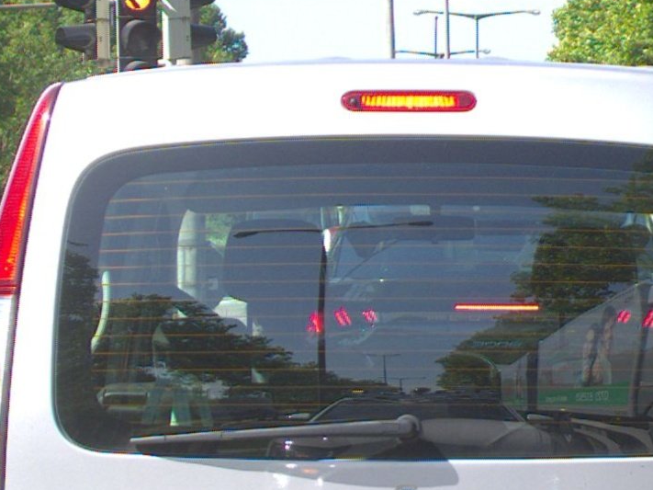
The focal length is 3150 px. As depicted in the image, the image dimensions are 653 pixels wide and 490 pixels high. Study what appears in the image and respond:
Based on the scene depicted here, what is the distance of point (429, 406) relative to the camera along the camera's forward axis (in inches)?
210

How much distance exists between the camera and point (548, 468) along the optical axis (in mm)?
5309

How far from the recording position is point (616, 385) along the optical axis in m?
6.30

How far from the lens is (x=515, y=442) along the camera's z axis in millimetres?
5244

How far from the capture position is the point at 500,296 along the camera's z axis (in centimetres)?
538

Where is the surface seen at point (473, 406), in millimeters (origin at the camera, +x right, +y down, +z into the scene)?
(246, 269, 5274)

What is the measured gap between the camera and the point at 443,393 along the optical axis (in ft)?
19.5

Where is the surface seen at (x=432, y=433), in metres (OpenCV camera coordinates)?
(0.18, 0.32, 5.32)

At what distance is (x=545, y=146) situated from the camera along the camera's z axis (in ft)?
17.7

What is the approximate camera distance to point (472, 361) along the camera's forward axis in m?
5.29

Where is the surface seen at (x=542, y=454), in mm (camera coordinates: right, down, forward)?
(363, 349, 5276)

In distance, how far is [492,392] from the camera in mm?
5776
